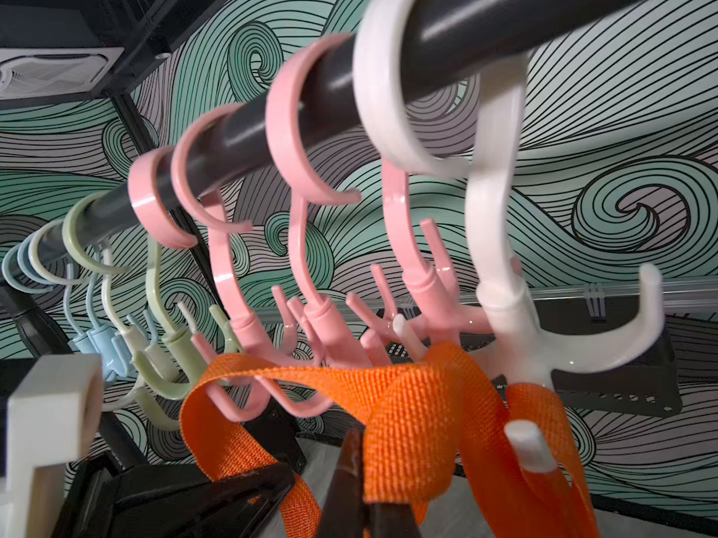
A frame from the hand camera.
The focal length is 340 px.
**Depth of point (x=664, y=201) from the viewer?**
0.392 m

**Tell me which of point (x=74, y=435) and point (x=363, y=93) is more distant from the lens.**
point (x=74, y=435)

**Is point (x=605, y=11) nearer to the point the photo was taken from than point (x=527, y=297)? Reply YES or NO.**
YES

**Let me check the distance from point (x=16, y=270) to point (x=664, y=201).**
0.645 m

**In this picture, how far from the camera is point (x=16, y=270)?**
0.264 m

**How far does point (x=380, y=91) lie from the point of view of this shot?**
0.069 m

